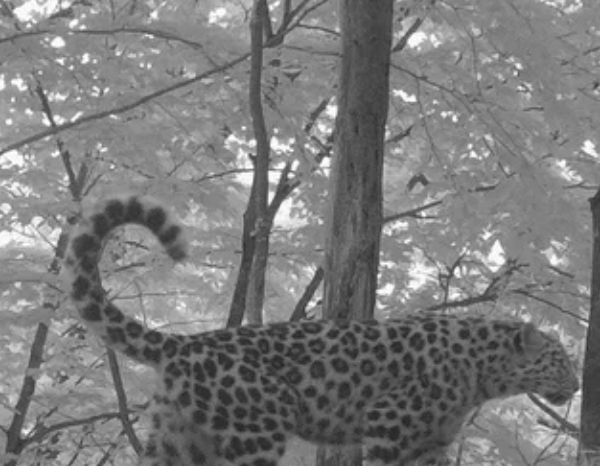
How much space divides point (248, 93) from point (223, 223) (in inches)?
178

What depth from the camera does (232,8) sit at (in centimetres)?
1799

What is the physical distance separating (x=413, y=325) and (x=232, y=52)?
5.67 m

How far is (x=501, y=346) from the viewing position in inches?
303

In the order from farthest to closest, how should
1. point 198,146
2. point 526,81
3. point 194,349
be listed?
point 198,146, point 526,81, point 194,349

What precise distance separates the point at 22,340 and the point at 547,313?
8.04 metres

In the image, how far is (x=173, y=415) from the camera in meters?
7.04

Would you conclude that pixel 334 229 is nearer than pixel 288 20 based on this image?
Yes

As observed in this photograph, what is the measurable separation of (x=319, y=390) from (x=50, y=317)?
7305 mm

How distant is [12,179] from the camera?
1475cm

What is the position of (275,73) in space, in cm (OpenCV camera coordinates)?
(-26, -172, 1207)

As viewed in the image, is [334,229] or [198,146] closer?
[334,229]

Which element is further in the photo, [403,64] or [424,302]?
[424,302]

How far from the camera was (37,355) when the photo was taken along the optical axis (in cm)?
1600

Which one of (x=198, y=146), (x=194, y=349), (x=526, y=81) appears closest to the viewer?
(x=194, y=349)

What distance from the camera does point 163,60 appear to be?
43.0 feet

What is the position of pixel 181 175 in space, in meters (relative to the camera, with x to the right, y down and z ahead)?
(-1.68, -0.82, 16.03)

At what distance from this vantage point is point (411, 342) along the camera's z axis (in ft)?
24.3

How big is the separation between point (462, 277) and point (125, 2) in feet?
18.6

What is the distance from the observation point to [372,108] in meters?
8.06

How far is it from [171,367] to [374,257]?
196cm

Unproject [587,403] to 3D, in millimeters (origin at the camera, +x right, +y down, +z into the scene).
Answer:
(1712, 1018, 6389)

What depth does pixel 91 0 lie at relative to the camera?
13.4 metres
